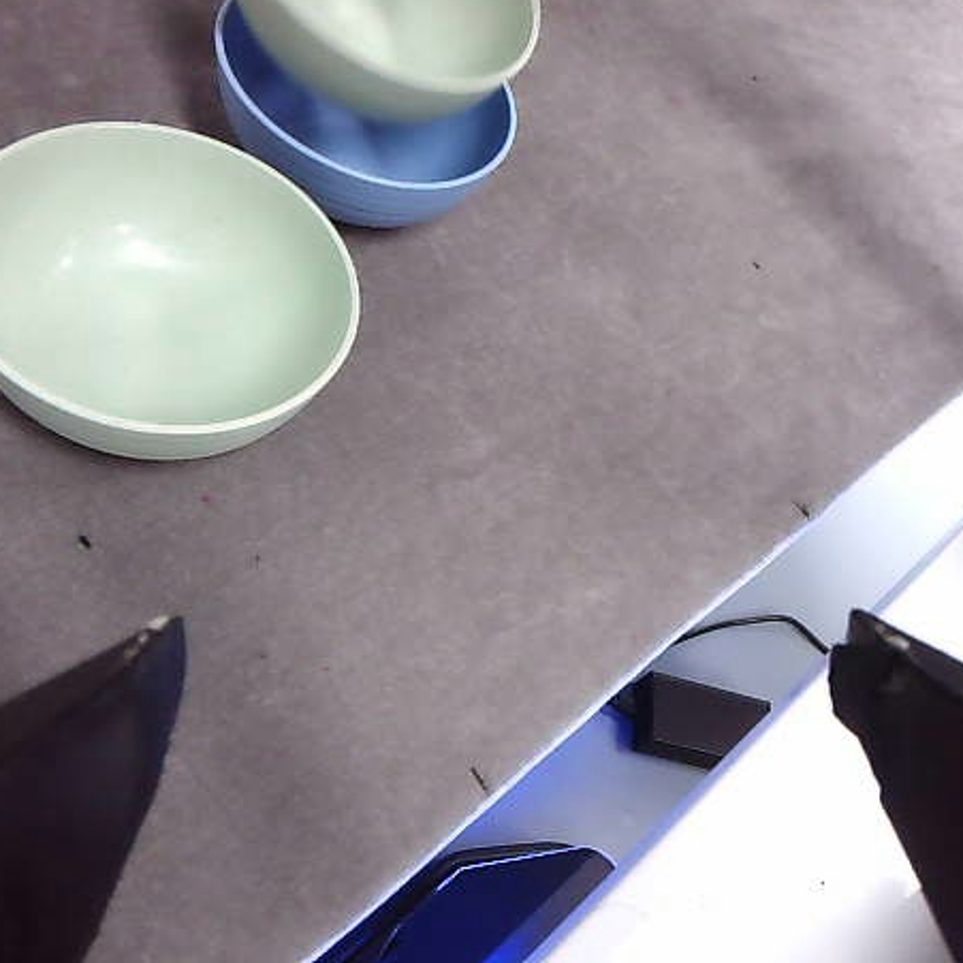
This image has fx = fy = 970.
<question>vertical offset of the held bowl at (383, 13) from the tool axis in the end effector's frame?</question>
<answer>up 10.6 cm</answer>
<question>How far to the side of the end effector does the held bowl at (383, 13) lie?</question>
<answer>left 6.5 cm</answer>
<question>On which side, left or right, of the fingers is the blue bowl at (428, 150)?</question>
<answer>left</answer>
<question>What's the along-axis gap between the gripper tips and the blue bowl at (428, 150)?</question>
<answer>approx. 39.6 cm</answer>
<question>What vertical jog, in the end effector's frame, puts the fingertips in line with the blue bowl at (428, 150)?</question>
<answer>up 4.3 cm</answer>
